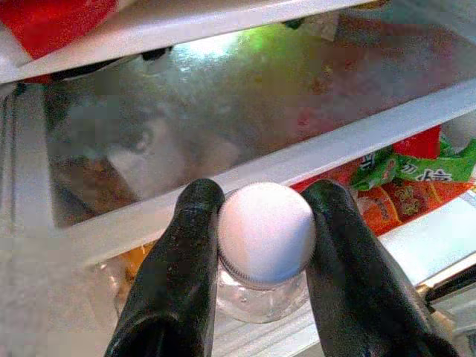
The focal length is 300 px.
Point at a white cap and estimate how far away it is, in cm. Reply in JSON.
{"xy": [266, 226], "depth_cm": 8.2}
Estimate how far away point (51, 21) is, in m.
0.081
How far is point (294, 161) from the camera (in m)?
0.298
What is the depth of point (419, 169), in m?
0.426
